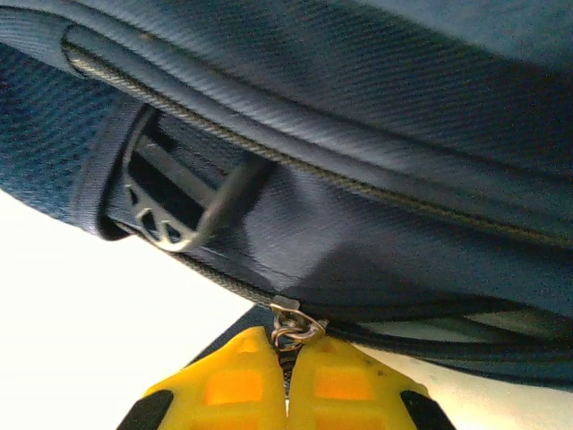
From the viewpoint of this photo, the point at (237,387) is 2.8 in away.
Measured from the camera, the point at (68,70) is 3.0 in away.
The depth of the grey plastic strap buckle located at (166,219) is 3.2 in.
